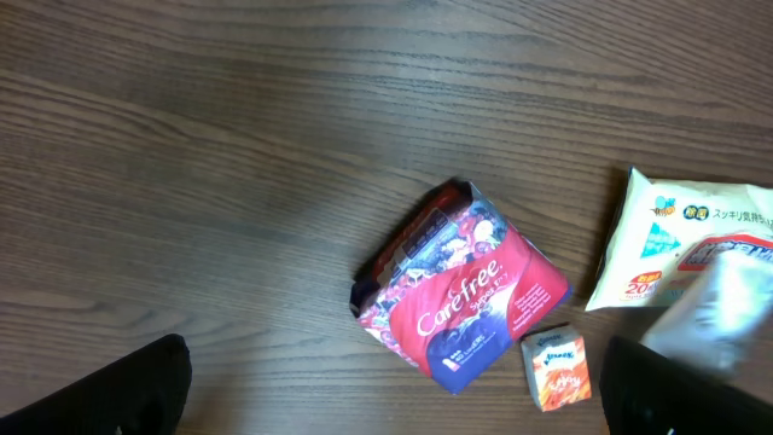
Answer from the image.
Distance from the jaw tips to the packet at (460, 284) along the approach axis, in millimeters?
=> The fingertips would come level with the packet at (460, 284) after a forward move of 157 millimeters.
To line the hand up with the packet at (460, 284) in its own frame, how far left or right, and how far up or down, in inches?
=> To line the gripper up with the packet at (460, 284) in its own frame, it should move 2.0 inches right and 3.6 inches down.
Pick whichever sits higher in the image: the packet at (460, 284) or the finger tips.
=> In the image, the packet at (460, 284) appears higher than the finger tips.
